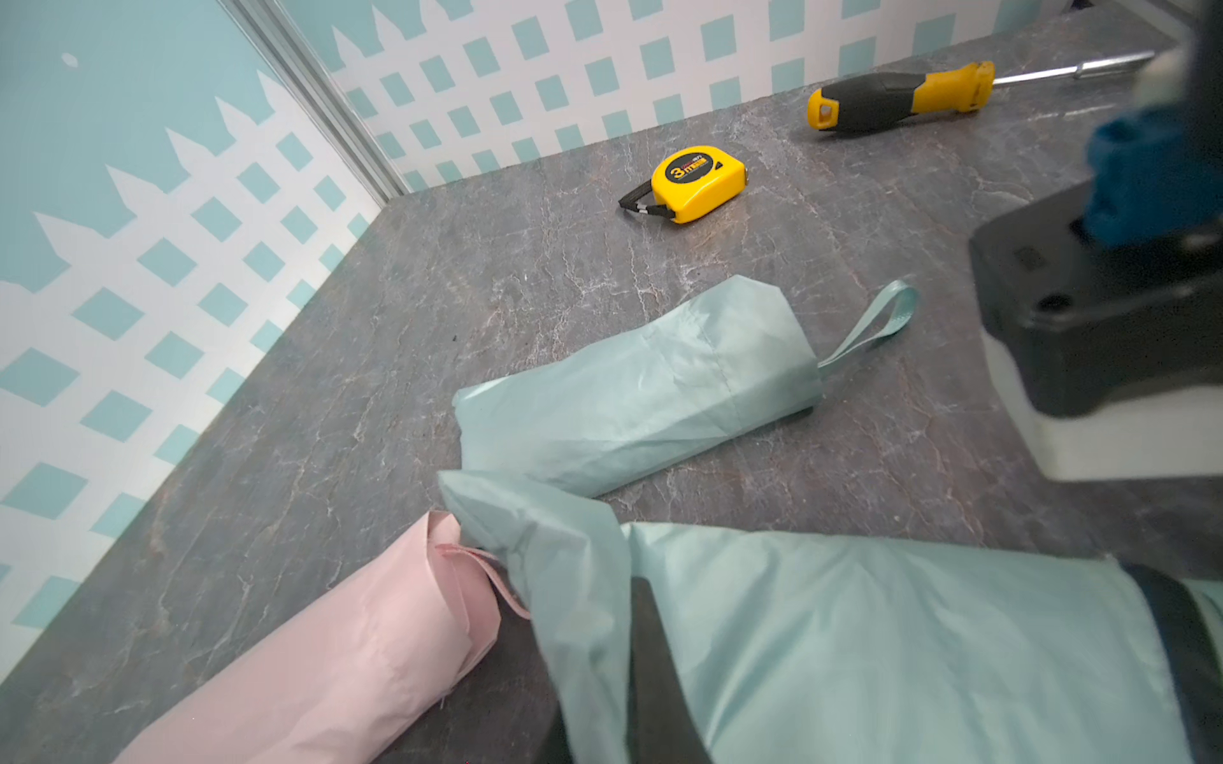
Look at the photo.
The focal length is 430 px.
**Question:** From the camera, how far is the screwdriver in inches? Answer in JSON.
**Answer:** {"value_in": 11.5}

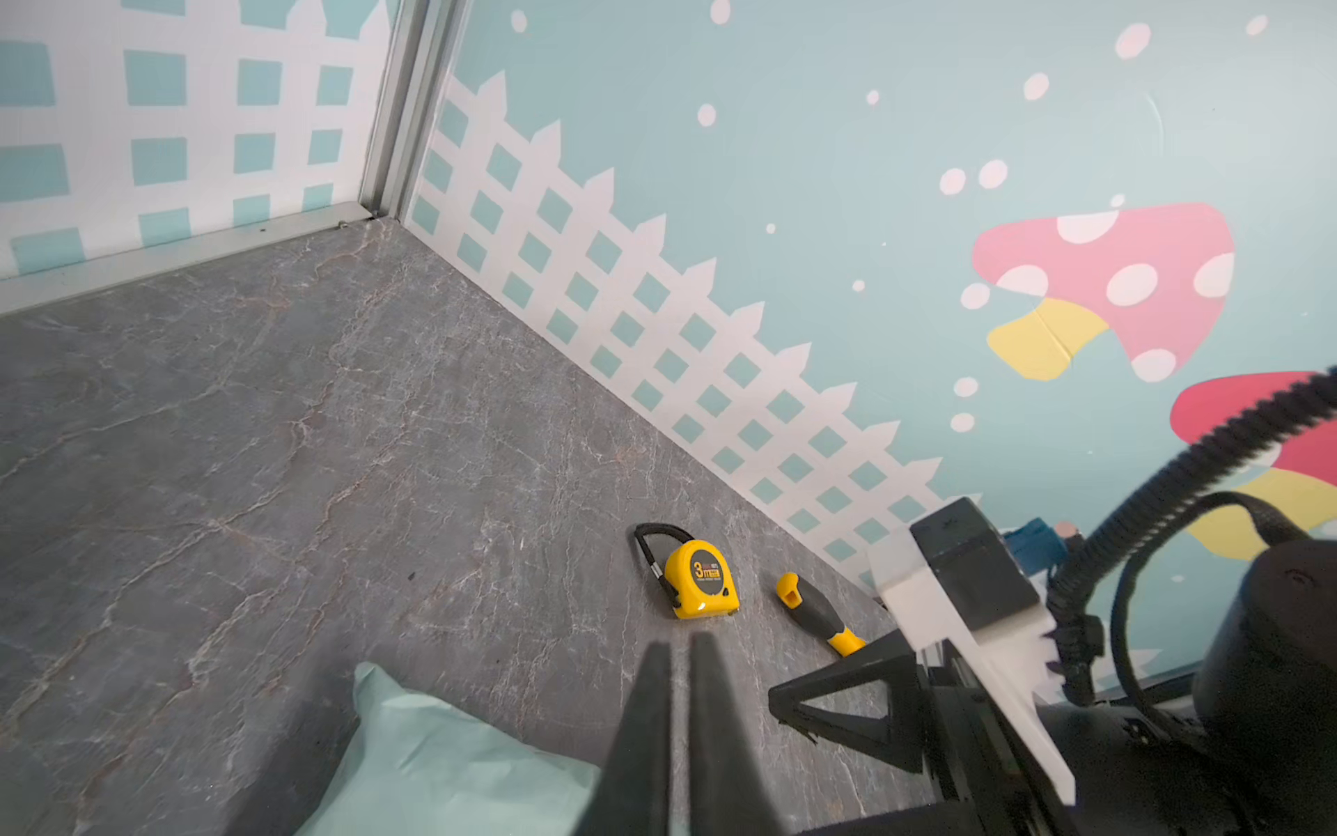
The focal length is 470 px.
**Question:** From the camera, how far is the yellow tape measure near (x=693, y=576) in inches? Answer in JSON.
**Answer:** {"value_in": 14.5}

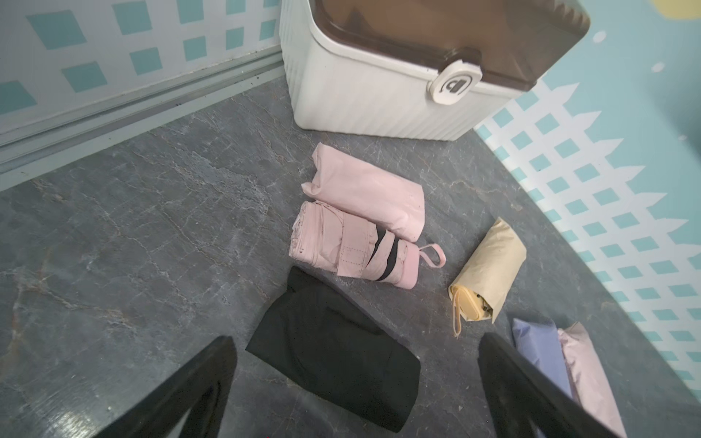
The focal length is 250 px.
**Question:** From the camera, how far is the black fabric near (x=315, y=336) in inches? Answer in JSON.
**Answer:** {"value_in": 9.4}

